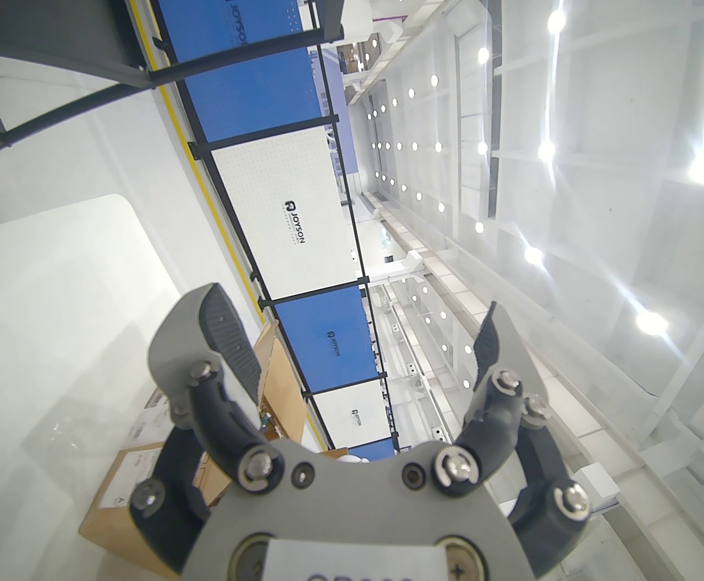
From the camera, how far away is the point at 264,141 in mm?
2238

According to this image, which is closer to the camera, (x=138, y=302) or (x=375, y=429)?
(x=138, y=302)

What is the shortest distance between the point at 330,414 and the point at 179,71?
4.203 m

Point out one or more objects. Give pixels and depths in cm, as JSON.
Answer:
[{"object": "cardboard box", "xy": [117, 495], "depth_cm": 30.0}]

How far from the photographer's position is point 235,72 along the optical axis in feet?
6.461

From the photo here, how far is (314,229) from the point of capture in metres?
2.659

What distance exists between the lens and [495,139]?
402.4cm

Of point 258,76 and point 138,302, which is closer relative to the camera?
point 138,302

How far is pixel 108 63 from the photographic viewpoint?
329 millimetres

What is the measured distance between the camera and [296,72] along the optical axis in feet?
6.616

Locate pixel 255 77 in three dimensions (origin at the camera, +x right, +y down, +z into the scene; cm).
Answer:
(-81.7, -170.2, 200.2)

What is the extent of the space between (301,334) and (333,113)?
2.342m

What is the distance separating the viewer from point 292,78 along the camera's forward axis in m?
2.034

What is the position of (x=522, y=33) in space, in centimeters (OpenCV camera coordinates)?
(206.6, -325.4, 299.8)

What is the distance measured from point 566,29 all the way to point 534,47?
18.00 inches

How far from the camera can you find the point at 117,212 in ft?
1.482

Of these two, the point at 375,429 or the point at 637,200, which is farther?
the point at 375,429

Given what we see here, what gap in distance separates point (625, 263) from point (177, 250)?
4528 millimetres
